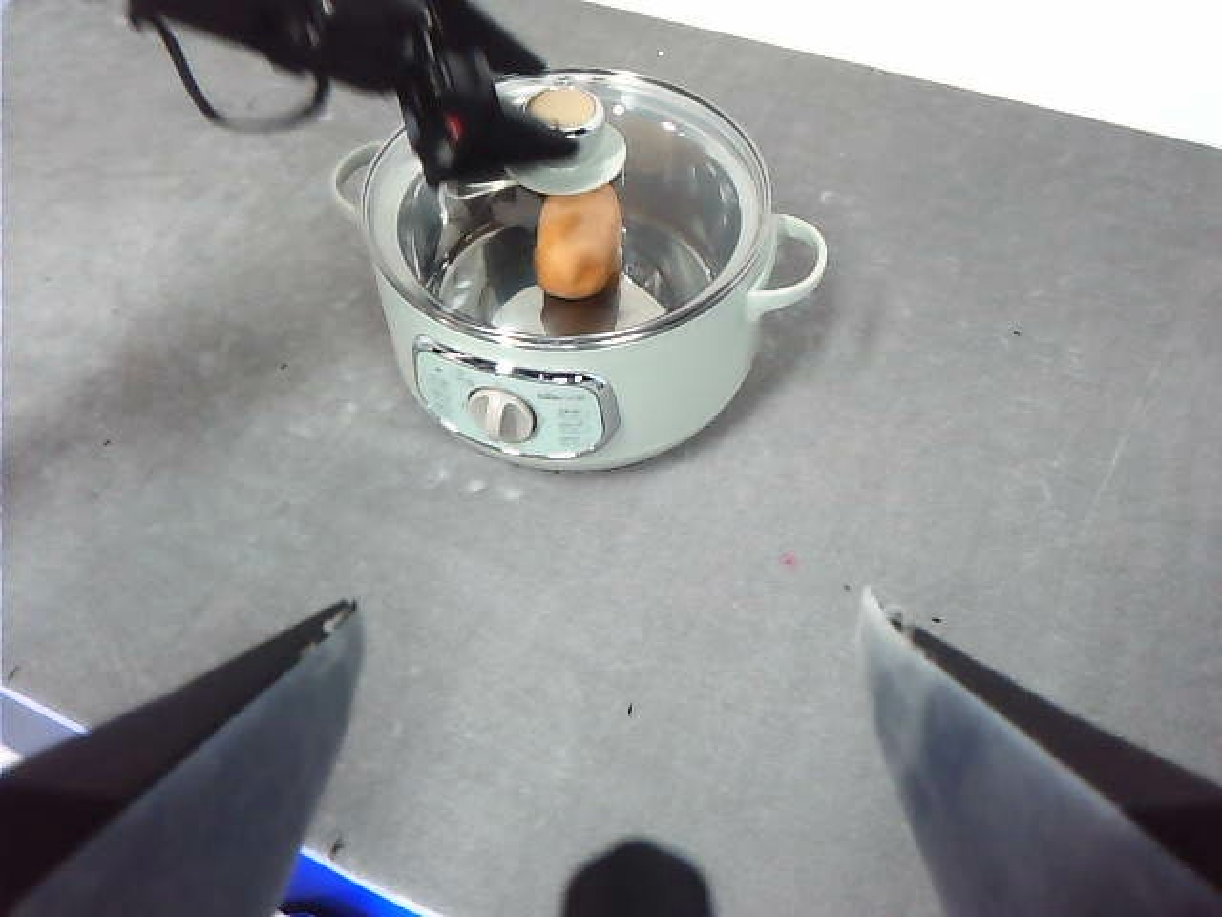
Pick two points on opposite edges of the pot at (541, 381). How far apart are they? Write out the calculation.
Real size ≈ 24.2 cm
Opposite edges: (396, 353), (768, 179)
Apparent size = √((768 - 396)² + (353 - 179)²) = 411 px
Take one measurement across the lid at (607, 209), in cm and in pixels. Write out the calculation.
Real size ≈ 23.8 cm
Opposite edges: (363, 209), (770, 209)
Apparent size = 770 - 363 = 407 px
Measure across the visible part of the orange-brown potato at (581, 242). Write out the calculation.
Real size ≈ 5.2 cm
Opposite edges: (537, 242), (619, 242)
Apparent size = 619 - 537 = 82 px
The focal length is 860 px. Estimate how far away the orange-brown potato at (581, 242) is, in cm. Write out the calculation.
Depth = focal length · real size / apparent size = 860 · 5.2 / 82 = 54.5 cm
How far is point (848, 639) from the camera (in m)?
0.494
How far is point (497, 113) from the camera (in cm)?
43.4
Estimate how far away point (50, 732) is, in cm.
46.8
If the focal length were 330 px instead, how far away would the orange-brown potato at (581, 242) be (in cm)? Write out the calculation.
Depth = focal length · real size / apparent size = 330 · 5.2 / 82 = 20.9 cm
